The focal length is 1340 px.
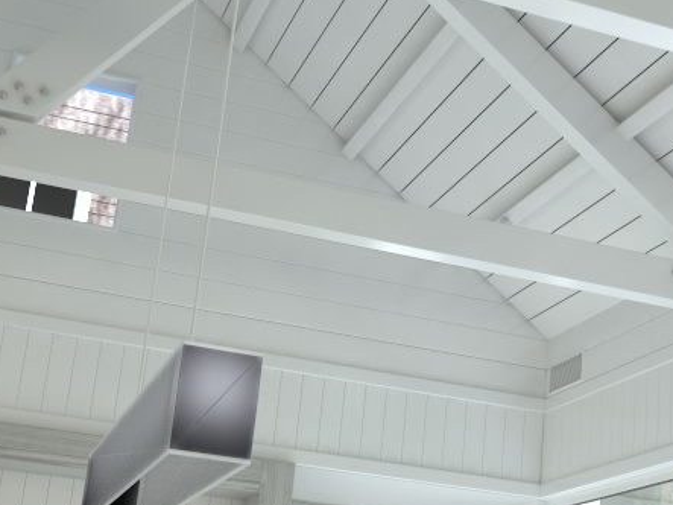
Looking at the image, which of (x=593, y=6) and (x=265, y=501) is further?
(x=265, y=501)

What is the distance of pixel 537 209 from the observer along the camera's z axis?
7.79m

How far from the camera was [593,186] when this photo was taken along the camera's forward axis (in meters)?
7.25

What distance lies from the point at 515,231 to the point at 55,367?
298 cm

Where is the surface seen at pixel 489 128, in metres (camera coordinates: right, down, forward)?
(0.87, -0.70, 7.54)

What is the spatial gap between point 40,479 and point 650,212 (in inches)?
153

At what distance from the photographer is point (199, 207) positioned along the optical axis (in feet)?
19.5

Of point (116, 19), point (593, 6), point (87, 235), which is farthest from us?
point (87, 235)

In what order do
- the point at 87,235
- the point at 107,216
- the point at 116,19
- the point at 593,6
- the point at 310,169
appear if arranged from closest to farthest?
the point at 593,6 < the point at 116,19 < the point at 87,235 < the point at 310,169 < the point at 107,216

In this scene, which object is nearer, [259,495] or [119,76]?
[259,495]

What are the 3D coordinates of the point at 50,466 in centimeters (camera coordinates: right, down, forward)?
(-160, 120, 764)

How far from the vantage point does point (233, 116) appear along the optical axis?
8598 mm

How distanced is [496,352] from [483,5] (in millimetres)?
2775

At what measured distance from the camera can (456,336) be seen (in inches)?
339

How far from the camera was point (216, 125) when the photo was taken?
8.55m

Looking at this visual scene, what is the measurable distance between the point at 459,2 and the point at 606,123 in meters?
0.95

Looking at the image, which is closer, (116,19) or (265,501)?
(116,19)

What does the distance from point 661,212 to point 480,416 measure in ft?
7.83

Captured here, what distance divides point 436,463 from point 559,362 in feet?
3.39

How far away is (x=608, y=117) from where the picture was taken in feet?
21.9

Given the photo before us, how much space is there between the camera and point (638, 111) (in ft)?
21.1

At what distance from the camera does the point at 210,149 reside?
8488mm

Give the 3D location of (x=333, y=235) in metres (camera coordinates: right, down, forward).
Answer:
(-0.01, -0.08, 6.10)
